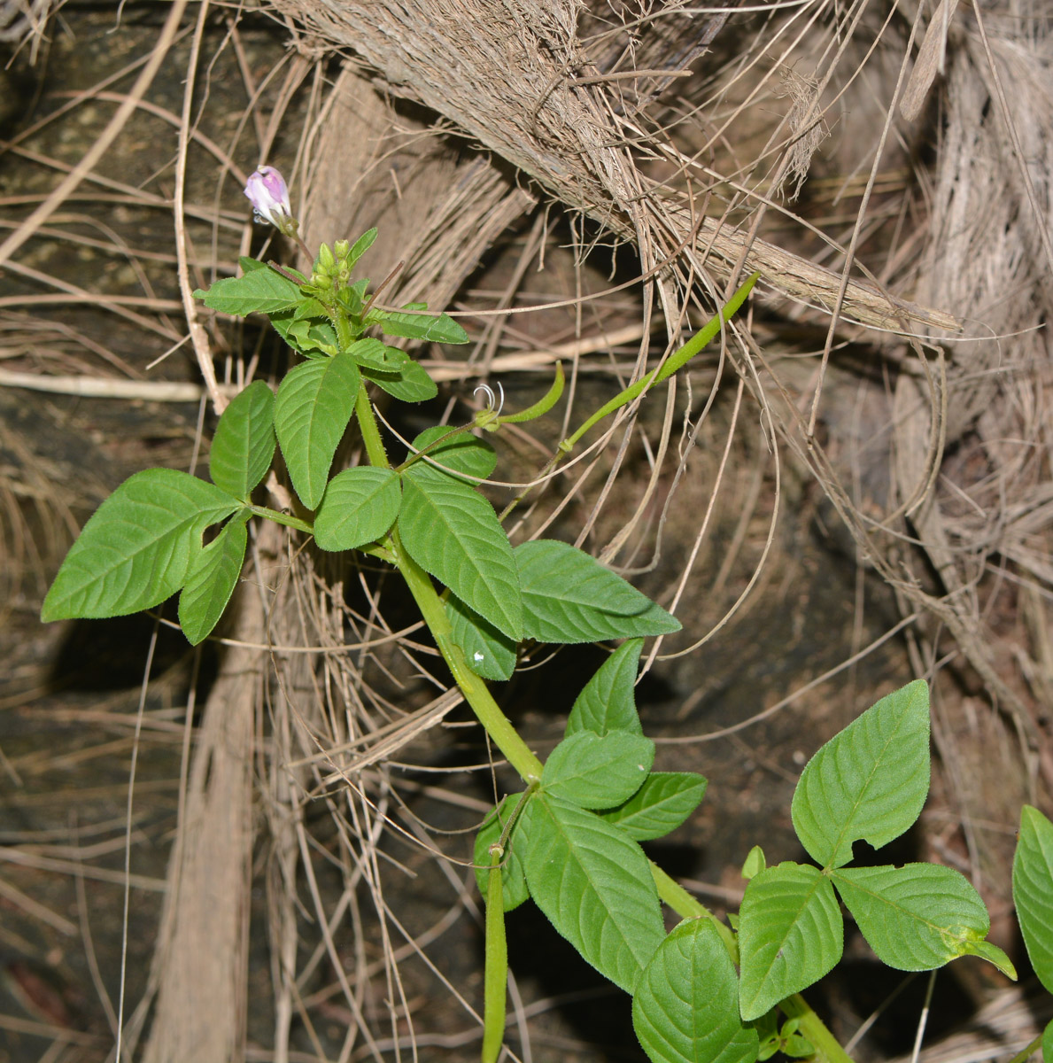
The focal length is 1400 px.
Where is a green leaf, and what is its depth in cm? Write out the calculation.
Location: (593, 887)
Endpoints: (538, 795), (642, 969)
Size in pixels = √((642 − 538)² + (969 − 795)²) = 203 px
Actual size ≈ 3.5 cm
Depth = focal length × actual size ÷ size in pixels = 1400 × 3.5 ÷ 203 = 24.1 cm
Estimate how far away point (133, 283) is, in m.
0.327
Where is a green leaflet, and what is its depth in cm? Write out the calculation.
Location: (136, 546)
Endpoints: (42, 620), (211, 484)
Size in pixels = √((211 − 42)² + (620 − 484)²) = 217 px
Actual size ≈ 3.8 cm
Depth = focal length × actual size ÷ size in pixels = 1400 × 3.8 ÷ 217 = 24.5 cm
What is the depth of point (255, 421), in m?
0.255
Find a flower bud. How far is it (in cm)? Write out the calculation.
Location: (270, 197)
Endpoints: (257, 169), (287, 232)
Size in pixels = √((287 − 257)² + (232 − 169)²) = 70 px
Actual size ≈ 1.2 cm
Depth = focal length × actual size ÷ size in pixels = 1400 × 1.2 ÷ 70 = 24.0 cm
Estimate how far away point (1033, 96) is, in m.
0.301
